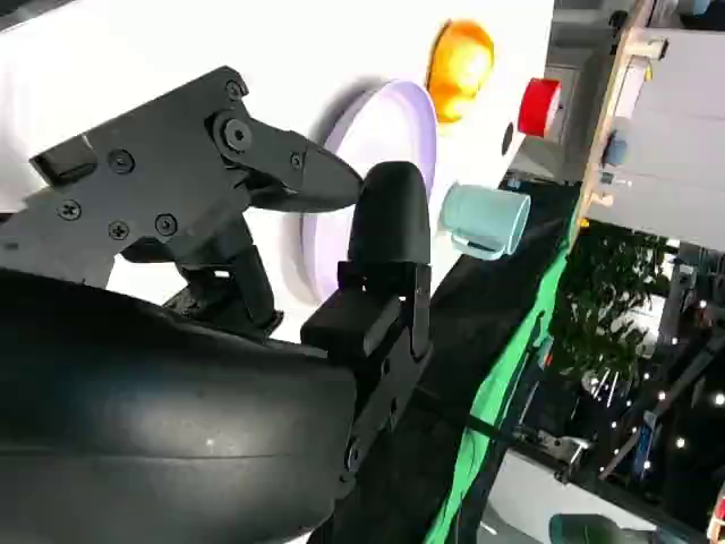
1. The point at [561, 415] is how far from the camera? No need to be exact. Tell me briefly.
The point at [561, 415] has a depth from the camera of 332 cm.
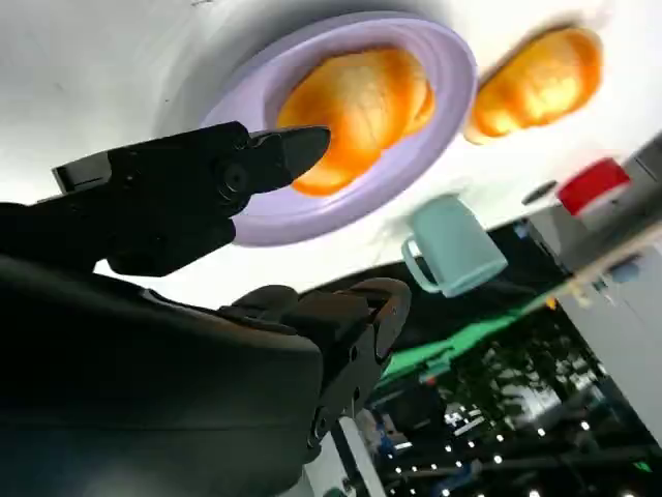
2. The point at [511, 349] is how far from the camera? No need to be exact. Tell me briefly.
The point at [511, 349] has a depth from the camera of 403 cm.
